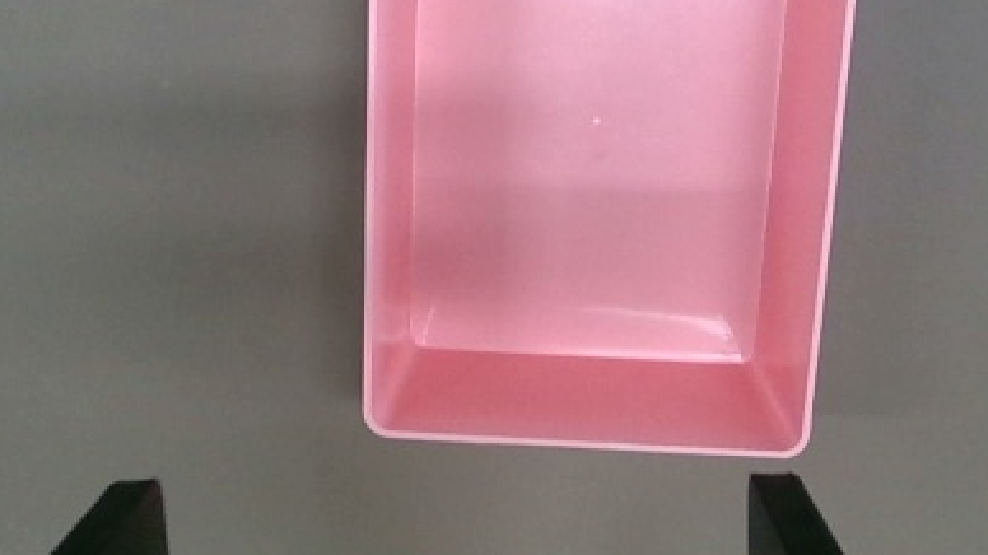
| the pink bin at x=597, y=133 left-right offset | Right by 6.0 centimetres |
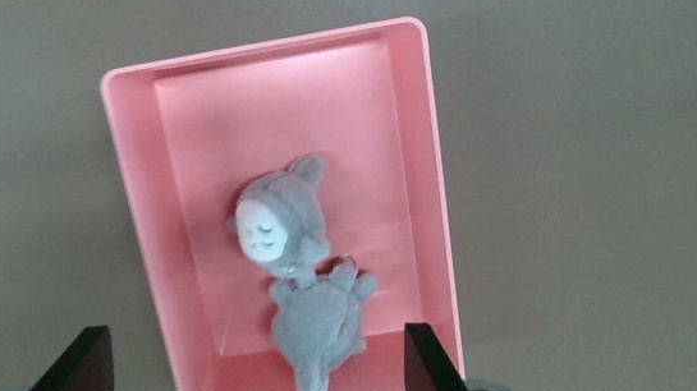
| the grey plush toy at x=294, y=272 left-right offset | Right by 1.7 centimetres |
